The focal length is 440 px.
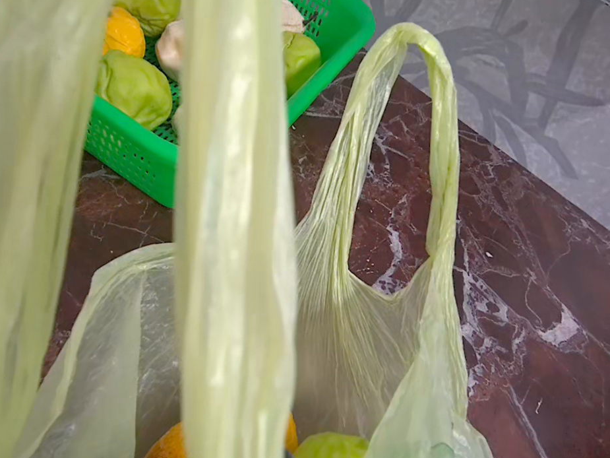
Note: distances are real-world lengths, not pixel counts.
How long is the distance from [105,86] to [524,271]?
460 mm

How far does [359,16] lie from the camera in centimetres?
52.0

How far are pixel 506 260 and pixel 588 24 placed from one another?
31.6 cm

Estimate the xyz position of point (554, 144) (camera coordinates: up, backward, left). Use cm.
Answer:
(11.5, -67.3, -35.4)

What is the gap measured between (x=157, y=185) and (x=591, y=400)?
1.404 ft

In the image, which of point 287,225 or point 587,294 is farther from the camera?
point 587,294

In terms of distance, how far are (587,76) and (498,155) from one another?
0.14 m

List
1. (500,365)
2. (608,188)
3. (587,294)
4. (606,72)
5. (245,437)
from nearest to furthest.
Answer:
(245,437)
(500,365)
(587,294)
(606,72)
(608,188)

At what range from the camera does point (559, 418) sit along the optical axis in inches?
16.11

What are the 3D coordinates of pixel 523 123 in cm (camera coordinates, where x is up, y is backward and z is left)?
(14.7, -68.4, -31.7)

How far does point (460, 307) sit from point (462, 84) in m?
0.40

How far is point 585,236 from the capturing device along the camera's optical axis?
59.0 cm

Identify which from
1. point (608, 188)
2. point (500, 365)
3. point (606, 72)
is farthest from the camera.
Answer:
point (608, 188)

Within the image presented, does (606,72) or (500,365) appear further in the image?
(606,72)

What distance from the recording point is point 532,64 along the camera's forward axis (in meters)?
0.64

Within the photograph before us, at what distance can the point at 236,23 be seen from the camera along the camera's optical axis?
4.9 cm

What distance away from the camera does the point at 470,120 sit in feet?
2.38

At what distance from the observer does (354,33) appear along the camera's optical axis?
0.51 metres

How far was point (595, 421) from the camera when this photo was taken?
1.383 feet

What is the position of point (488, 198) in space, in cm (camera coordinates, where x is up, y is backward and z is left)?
(3.6, -56.6, -22.1)

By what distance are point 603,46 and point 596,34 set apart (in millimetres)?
16

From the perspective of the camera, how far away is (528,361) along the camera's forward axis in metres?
0.43

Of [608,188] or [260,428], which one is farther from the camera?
[608,188]
